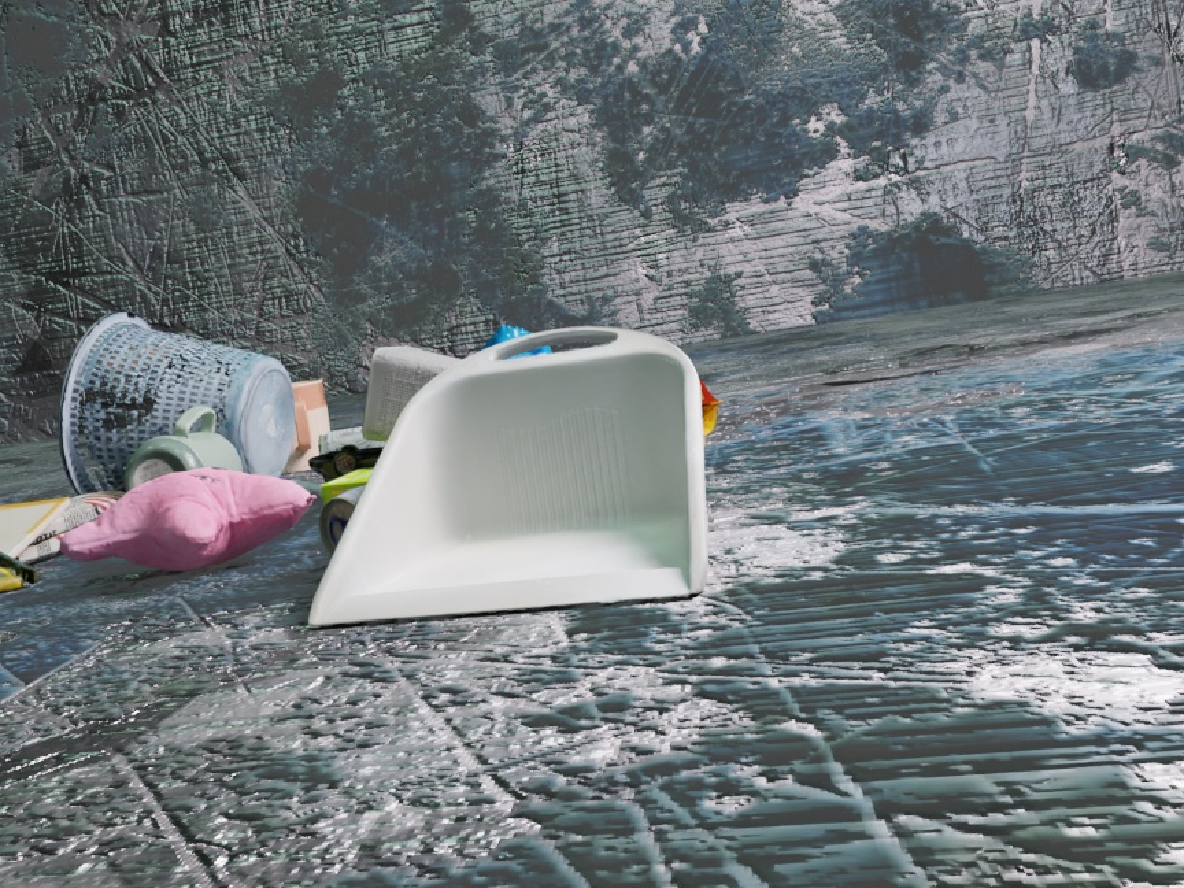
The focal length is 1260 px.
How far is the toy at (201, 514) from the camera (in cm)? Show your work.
Endpoints: (60, 538), (311, 503)
True size: about 19.4 cm
Apparent size = sqrt((311 - 60)^2 + (538 - 503)^2) = 253 px
Depth = focal length * true size / apparent size = 1260 * 19.4 / 253 = 96.6 cm
